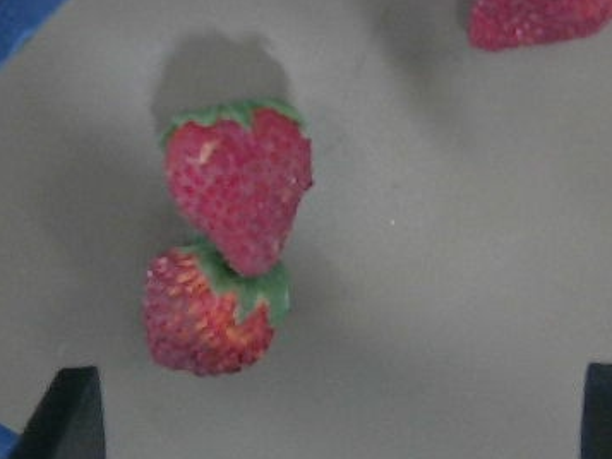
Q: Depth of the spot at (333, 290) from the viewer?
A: The spot at (333, 290) sits about 20.9 centimeters away.
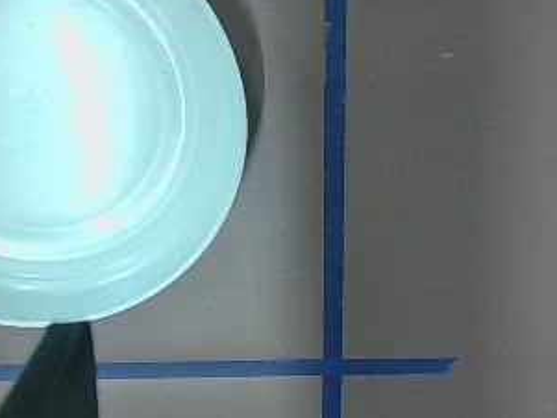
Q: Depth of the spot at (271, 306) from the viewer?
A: The spot at (271, 306) sits about 43.5 centimeters away.
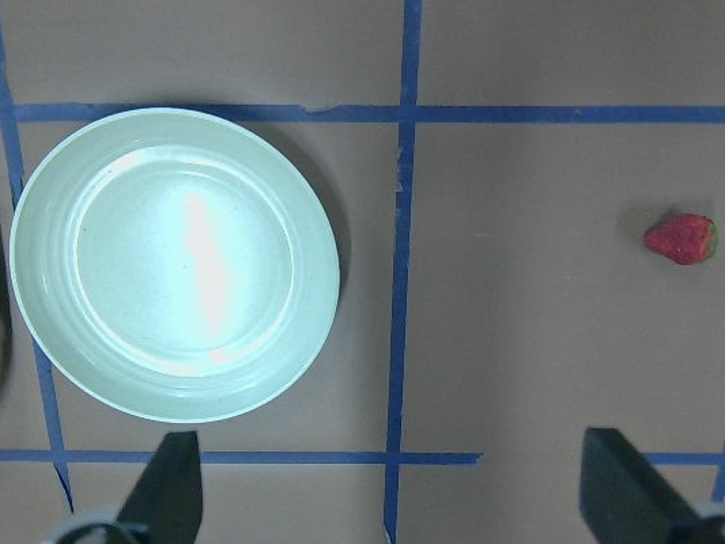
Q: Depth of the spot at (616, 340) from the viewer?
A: The spot at (616, 340) sits about 42.5 centimeters away.
